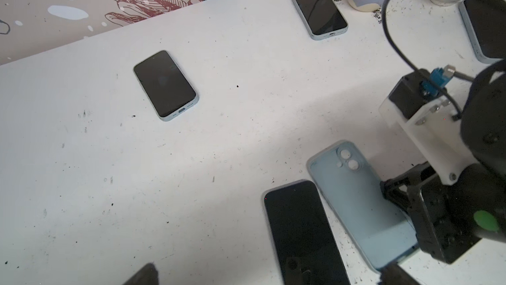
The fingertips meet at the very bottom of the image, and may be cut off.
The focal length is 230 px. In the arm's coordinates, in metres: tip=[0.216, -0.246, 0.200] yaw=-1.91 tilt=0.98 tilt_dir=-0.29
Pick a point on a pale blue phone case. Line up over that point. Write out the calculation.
Pale blue phone case: pixel (379, 227)
Spot straight below the gripper: (278, 278)
Offset right in the picture ≈ 0.126 m
Offset up in the picture ≈ 0.051 m
Picture right, in the arm's axes = (cos(yaw), sin(yaw)) = (cos(-1.91), sin(-1.91)) = (-0.333, -0.943)
Picture up, in the arm's axes = (-sin(yaw), cos(yaw)) = (0.943, -0.333)
Move = offset right × picture right + offset up × picture up = 0.126 × (-0.333, -0.943) + 0.051 × (0.943, -0.333) = (0.006, -0.136) m
New position = tip + move = (0.216, -0.246) + (0.006, -0.136) = (0.222, -0.382) m
Length of the move = √(0.006² + (-0.136)²) = 0.136 m
Lined up before moving (within 0.02 m)? 0.136 ≥ 0.02, so no
